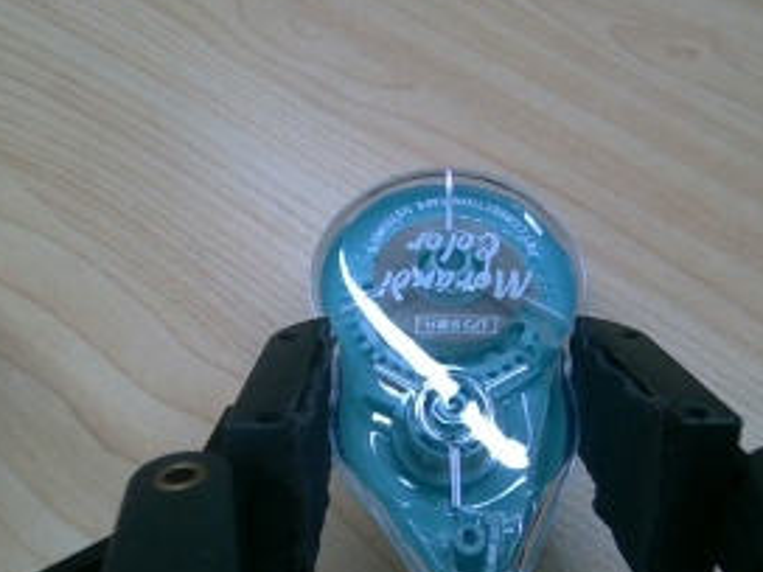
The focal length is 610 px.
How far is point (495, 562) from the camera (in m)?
0.082
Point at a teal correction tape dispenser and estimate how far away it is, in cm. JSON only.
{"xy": [447, 287], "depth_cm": 9.9}
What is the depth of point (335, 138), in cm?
16.9
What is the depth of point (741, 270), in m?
0.148
